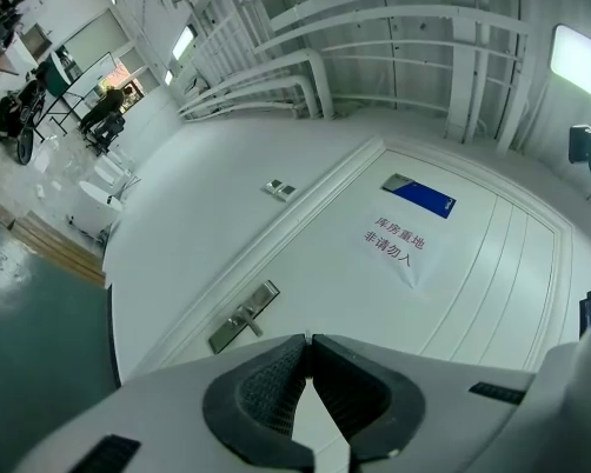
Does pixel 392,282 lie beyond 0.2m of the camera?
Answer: Yep
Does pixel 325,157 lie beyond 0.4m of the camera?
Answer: Yep
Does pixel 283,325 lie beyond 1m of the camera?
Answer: Nope
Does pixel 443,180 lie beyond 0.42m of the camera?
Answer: Yep
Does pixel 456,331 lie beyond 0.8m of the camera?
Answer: Nope
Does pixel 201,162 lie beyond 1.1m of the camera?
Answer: Yep
